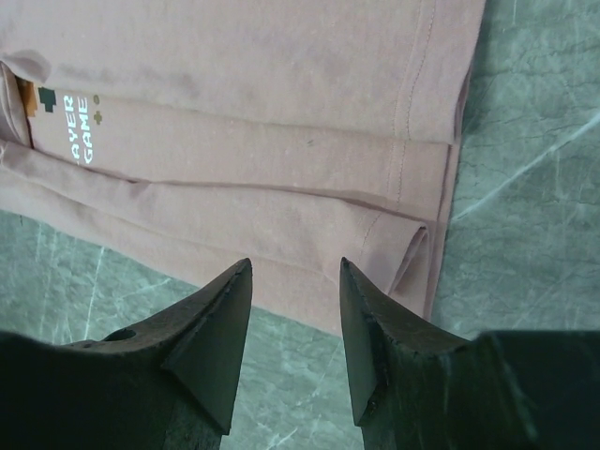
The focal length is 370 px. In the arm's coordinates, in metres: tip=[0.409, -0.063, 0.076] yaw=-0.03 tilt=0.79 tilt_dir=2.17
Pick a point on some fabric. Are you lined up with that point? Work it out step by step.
Fabric: pixel (279, 133)
Where the gripper would land if lowered vertically: (347, 237)
Error right in the picture ≈ -0.049 m
Error up in the picture ≈ 0.051 m
Picture right, in the arm's axes = (cos(yaw), sin(yaw)) = (cos(-0.03), sin(-0.03)) = (1.000, -0.030)
Picture up, in the arm's axes = (-sin(yaw), cos(yaw)) = (0.030, 1.000)
Move = error right × picture right + error up × picture up = -0.049 × (1.000, -0.030) + 0.051 × (0.030, 1.000) = (-0.047, 0.052) m
New position = tip + move = (0.409, -0.063) + (-0.047, 0.052) = (0.362, -0.011) m
Distance to move = √((-0.047)² + 0.052²) = 0.070 m
Lined up (within 0.02 m)? 0.070 ≥ 0.02, so no
